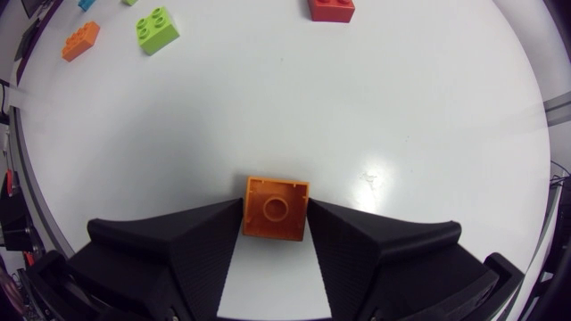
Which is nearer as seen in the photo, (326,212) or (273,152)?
(326,212)

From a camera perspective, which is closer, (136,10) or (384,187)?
(384,187)

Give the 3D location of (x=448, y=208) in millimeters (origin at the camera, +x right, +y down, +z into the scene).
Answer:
(142, 48, 119)

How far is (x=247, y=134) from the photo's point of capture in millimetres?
127

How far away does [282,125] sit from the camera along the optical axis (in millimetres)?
128

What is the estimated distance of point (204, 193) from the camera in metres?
0.123

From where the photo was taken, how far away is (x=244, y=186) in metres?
0.124

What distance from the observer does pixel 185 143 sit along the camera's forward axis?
0.127m

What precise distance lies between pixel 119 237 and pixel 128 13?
243 millimetres

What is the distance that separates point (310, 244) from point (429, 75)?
0.168 metres

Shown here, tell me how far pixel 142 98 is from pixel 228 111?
0.252 feet

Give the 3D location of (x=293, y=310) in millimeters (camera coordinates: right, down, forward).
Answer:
(12, 116, 113)

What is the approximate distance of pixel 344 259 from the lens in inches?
2.84

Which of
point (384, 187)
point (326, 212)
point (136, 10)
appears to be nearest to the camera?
point (326, 212)

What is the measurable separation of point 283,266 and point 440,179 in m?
0.136

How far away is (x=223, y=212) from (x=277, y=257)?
0.162 feet

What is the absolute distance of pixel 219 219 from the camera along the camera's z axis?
0.095 m

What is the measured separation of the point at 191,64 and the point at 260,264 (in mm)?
150

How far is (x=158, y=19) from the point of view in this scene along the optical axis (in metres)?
0.117

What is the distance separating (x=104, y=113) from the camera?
13.1 centimetres

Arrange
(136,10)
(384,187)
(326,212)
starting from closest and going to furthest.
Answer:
(326,212) < (384,187) < (136,10)

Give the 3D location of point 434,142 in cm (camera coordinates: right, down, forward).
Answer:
(12.3, -0.6, 12.5)
